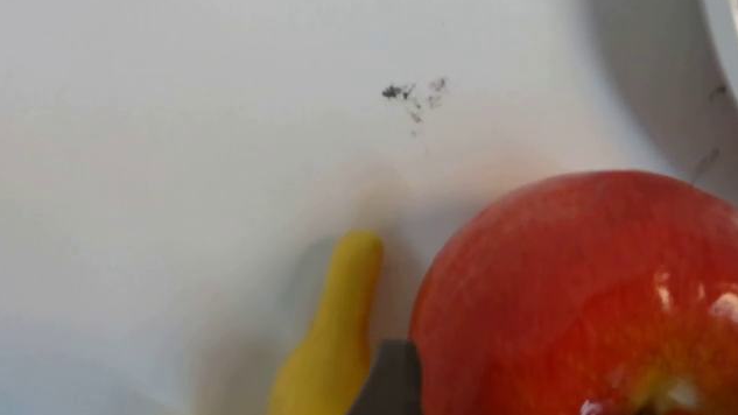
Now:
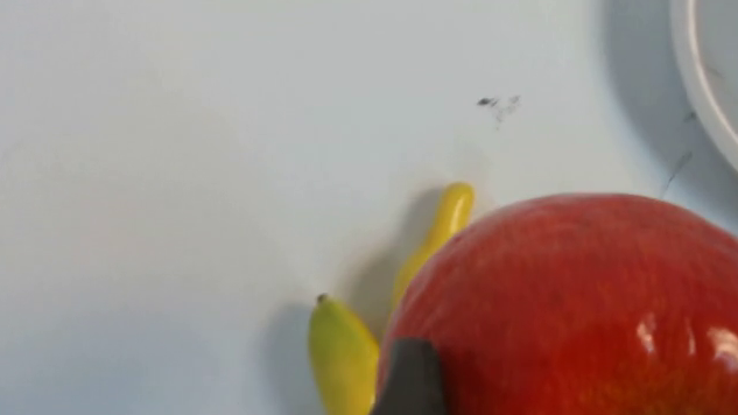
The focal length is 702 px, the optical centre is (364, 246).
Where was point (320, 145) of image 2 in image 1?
[141, 182]
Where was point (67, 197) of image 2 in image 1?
out of view
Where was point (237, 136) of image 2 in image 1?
[13, 178]
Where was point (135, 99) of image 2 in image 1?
out of view
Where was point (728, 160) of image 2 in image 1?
out of view
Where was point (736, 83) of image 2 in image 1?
out of view
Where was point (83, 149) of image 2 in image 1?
out of view
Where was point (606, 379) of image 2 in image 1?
moved
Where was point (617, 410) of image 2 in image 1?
moved
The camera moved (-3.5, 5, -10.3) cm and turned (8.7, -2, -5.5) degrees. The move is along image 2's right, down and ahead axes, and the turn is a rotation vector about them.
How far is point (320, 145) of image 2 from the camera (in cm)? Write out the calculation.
Match in image 1: (141, 182)
Lens distortion: small
Without the rotation = (141, 182) rotated by (-8.7, 2, 5.5) degrees = (171, 269)
Parallax in x = 171 - 320 = -149 px
Pixels from centre = 171 - 364 = -193 px
Depth = (focal length * move right - pixels from centre * move ahead) / parallax = (702 * (-3.5) - (-193) * (-10.3)) / (-149) = (-2457 - 1987.9) / (-149) = -4444.9 / (-149) = 29.8 cm
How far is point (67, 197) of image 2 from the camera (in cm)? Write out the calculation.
Match in image 1: out of view, so can't triangulate
Depth: about 32.3 cm
